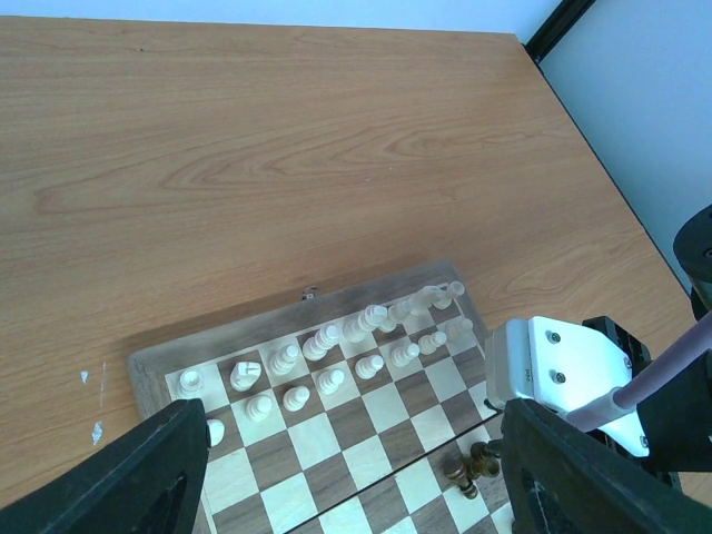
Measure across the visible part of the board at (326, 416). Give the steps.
Real span ≈ 14.3 cm
Edge pixels: (293, 305), (351, 496)
Apparent span = √((351 - 293)² + (496 - 305)²) = 200 px
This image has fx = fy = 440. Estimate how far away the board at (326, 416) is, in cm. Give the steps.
Depth = focal length · real span / apparent span = 440 · 14.3 / 200 = 31.5 cm
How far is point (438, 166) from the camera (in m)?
0.505
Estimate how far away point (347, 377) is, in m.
0.332
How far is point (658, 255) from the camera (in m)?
0.590
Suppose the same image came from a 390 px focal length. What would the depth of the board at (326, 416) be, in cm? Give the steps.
Depth = focal length · real span / apparent span = 390 · 14.3 / 200 = 27.9 cm
